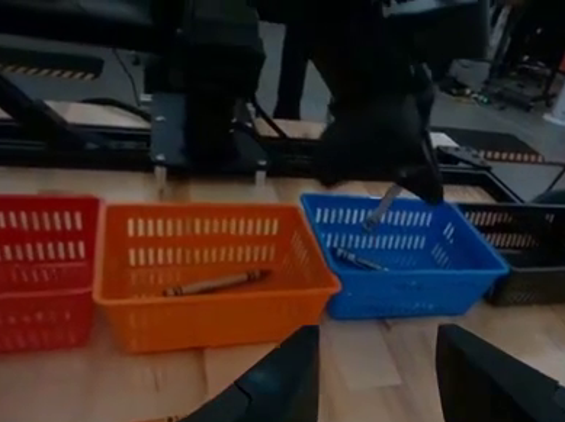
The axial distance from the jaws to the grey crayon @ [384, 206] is 12.5 inches.
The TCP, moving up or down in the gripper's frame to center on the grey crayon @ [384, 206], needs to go 1.8 inches down.
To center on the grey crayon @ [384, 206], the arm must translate right.
